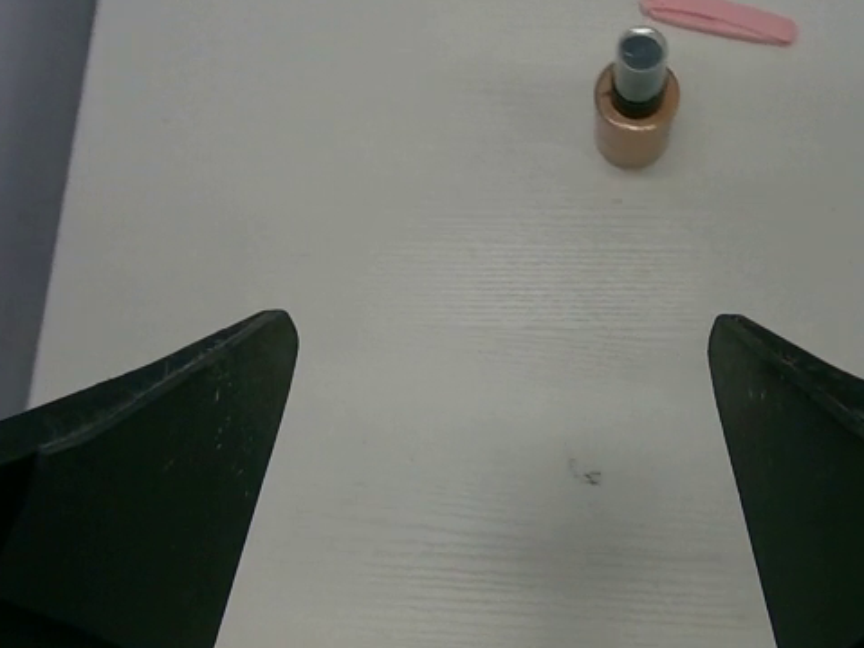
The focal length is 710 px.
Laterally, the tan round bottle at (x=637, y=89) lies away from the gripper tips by 47 mm right.
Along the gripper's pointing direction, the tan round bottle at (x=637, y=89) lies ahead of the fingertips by 135 mm.
